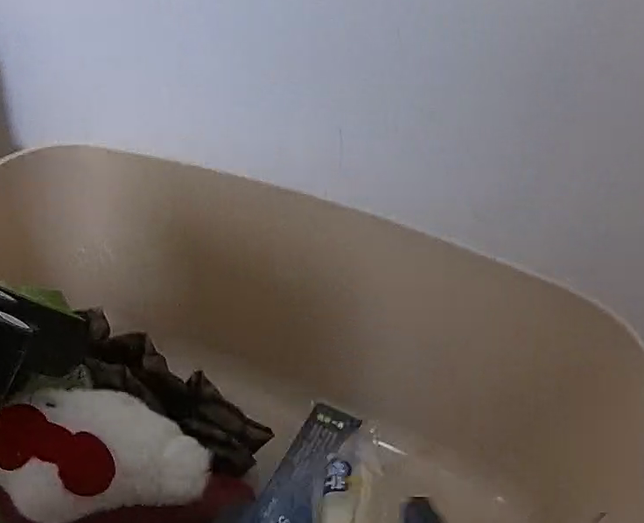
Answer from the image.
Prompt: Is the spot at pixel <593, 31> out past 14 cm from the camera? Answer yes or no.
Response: Yes.

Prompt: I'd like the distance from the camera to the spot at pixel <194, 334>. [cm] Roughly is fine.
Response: 31 cm.

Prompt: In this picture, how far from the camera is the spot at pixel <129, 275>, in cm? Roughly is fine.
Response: 31 cm.

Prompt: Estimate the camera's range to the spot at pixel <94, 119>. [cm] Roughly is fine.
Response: 33 cm.

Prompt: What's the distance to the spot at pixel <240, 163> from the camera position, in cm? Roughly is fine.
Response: 32 cm.

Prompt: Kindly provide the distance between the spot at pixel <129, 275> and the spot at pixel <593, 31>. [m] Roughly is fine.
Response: 0.23 m.

